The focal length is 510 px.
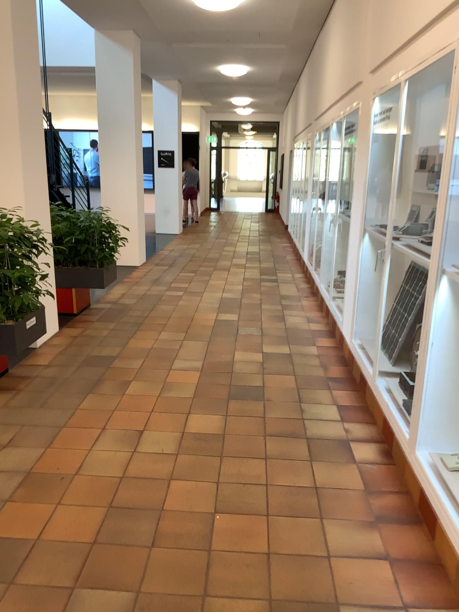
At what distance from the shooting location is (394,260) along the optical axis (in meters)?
3.31

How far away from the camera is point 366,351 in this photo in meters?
3.84

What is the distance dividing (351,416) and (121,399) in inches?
61.8

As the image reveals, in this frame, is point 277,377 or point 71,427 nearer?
point 71,427

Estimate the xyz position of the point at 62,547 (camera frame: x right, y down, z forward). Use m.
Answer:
(-0.71, 1.05, 2.17)

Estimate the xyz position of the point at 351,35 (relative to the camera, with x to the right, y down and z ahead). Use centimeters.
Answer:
(106, -226, 440)

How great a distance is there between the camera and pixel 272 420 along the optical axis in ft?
10.9

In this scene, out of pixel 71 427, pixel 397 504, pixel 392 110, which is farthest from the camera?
pixel 392 110

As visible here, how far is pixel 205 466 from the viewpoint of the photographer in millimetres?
2793

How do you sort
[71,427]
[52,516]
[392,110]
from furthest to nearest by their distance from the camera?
[392,110] → [71,427] → [52,516]

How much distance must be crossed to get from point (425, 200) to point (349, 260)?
1.12 m

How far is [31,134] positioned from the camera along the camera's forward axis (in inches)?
170

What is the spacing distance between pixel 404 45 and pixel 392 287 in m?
1.43

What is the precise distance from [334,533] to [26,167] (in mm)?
3692

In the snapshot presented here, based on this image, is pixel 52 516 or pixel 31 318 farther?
pixel 31 318

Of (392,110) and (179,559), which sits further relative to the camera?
(392,110)

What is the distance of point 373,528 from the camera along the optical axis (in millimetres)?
2340

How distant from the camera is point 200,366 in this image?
13.7 ft

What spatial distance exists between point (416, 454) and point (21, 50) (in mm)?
4183

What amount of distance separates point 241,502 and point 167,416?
1.00 m

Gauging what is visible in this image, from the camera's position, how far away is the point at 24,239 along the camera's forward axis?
3453 millimetres

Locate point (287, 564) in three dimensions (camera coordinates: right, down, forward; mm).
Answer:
(240, 1092, 2111)

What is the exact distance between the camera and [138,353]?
14.4 ft
